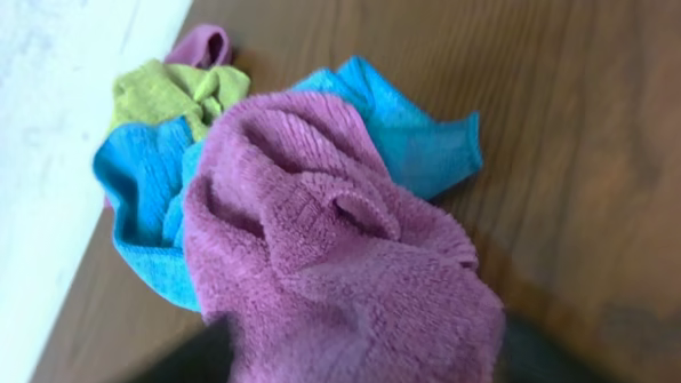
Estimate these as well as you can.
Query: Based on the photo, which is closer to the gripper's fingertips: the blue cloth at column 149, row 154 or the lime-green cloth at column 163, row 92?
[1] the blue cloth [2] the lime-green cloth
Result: [1] the blue cloth
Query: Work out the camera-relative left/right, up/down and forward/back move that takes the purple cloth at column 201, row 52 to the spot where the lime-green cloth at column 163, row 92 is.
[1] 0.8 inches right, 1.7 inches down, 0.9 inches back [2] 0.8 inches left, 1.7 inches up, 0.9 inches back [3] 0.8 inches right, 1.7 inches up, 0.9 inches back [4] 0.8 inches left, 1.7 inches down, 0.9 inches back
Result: [4] 0.8 inches left, 1.7 inches down, 0.9 inches back
